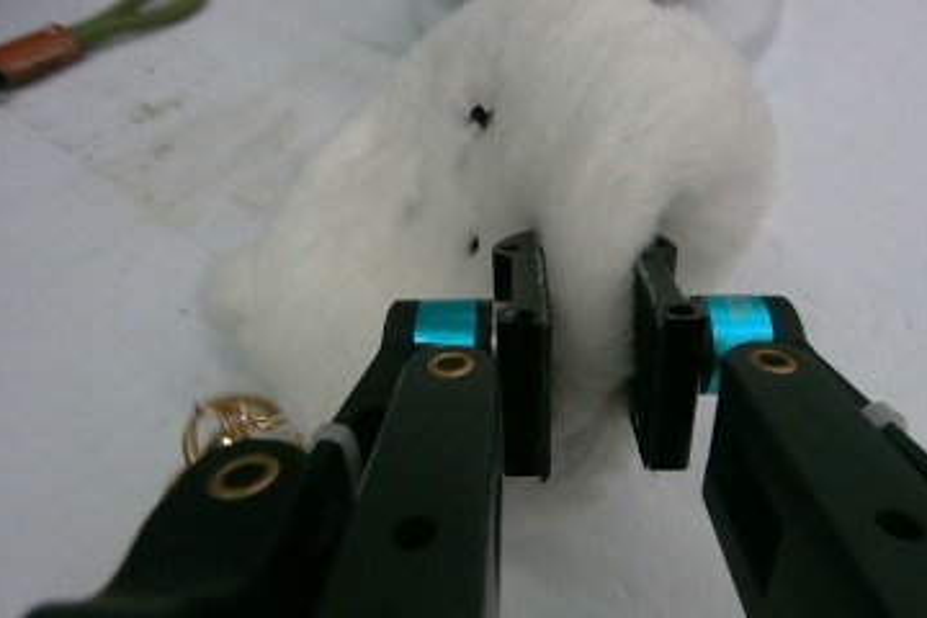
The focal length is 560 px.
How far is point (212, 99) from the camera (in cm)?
24.0
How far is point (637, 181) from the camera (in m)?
0.099
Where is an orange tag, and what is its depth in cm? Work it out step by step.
Location: (45, 50)
Edges: (26, 37), (43, 74)
Size in the image = sqrt((43 - 26)**2 + (74 - 37)**2) = 41 px
Real size ~ 1.8 cm
Depth = focal length * real size / size in the image = 560 * 1.8 / 41 = 24.6 cm
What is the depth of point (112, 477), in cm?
14.7
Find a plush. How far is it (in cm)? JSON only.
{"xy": [565, 122], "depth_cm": 10.1}
